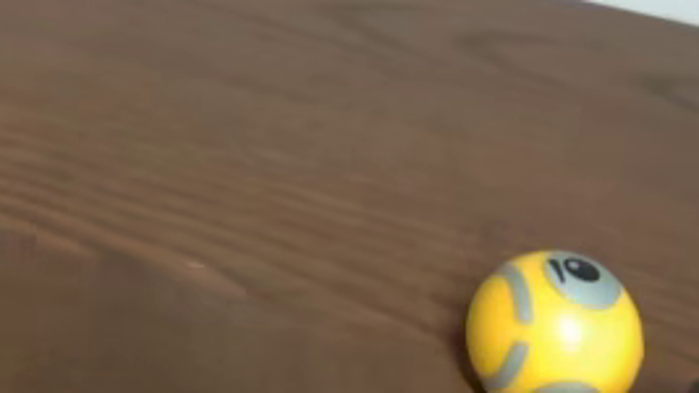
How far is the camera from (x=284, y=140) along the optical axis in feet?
1.366

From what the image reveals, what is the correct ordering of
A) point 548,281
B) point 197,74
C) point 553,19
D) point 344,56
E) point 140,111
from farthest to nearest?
1. point 553,19
2. point 344,56
3. point 197,74
4. point 140,111
5. point 548,281

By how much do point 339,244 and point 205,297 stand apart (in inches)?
2.65

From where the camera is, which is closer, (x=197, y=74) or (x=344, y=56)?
(x=197, y=74)

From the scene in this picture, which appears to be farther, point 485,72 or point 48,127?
point 485,72

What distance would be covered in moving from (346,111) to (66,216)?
165mm

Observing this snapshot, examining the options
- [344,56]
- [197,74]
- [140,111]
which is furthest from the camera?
[344,56]

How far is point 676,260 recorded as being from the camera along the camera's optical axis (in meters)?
0.409

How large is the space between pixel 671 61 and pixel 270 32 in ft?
0.865

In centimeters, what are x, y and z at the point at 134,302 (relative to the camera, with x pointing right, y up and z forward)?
(-8.2, -4.0, 31.8)

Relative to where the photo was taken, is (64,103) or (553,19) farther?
(553,19)

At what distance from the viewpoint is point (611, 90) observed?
20.70 inches

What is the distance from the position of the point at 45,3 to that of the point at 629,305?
352 millimetres

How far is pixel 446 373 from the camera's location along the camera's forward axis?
32.5 cm

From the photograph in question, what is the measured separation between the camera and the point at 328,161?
41.1 centimetres

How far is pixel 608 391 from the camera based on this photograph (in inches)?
11.47

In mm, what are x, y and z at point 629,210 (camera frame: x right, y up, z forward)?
(134, -6, 433)

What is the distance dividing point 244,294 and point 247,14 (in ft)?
0.755

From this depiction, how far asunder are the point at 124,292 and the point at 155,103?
0.129 meters

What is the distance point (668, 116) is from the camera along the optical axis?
514mm

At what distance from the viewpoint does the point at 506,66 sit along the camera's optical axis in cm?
52.0

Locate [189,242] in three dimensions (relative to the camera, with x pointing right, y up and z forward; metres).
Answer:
(-0.067, -0.019, 0.349)

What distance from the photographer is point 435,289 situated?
359mm
